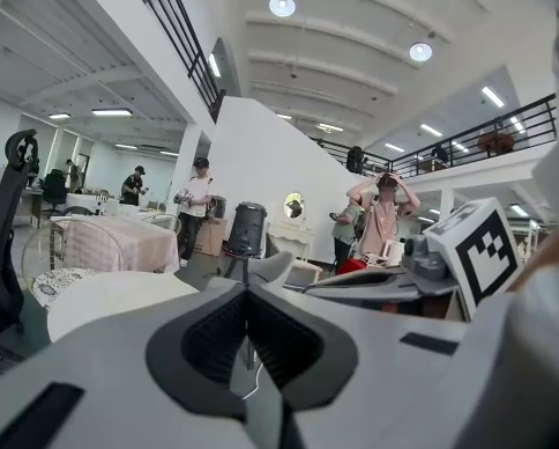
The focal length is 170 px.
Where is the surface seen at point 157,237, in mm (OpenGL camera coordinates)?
(-886, -123, -1093)

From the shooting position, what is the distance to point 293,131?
3.784 meters

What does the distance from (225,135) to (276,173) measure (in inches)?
58.93

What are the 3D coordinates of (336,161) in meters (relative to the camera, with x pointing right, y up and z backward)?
(1.417, 1.478, -4.027)

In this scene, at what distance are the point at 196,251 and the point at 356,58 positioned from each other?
6878mm

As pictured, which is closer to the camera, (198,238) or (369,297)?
(369,297)

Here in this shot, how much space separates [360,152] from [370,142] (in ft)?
7.192

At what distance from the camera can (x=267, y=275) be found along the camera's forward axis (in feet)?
4.045

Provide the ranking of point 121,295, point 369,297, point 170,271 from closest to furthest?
point 369,297 < point 121,295 < point 170,271

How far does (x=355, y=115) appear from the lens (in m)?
6.570

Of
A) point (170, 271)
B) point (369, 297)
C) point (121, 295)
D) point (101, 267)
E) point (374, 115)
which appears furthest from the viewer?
point (374, 115)

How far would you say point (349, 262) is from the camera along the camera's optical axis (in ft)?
5.162

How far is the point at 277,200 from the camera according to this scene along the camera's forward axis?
389.6cm

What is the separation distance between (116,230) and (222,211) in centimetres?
249.2

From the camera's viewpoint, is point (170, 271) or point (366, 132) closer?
point (170, 271)

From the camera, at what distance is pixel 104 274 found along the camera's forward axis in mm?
434

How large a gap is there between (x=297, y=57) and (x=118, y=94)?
17.255ft

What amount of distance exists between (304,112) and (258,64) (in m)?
3.098

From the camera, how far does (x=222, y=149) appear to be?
3610 millimetres

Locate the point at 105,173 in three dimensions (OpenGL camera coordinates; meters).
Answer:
(-5.289, 1.449, -3.563)

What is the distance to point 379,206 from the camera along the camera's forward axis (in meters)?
1.783

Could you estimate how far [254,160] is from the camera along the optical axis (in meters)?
3.720
